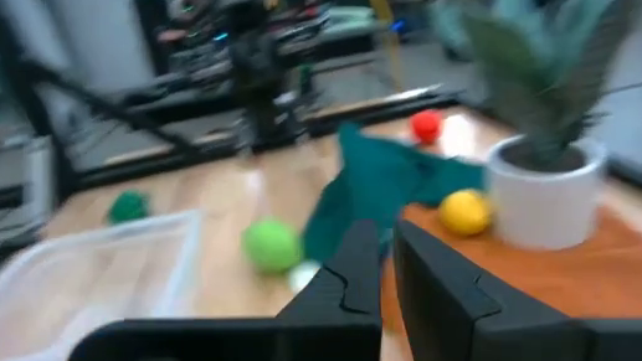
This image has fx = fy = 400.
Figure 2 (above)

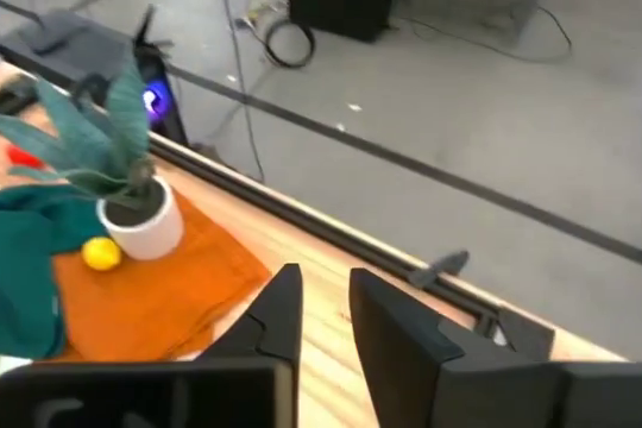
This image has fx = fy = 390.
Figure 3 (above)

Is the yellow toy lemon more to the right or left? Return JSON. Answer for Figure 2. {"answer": "right"}
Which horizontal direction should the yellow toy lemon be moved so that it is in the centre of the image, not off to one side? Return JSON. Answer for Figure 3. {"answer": "right"}
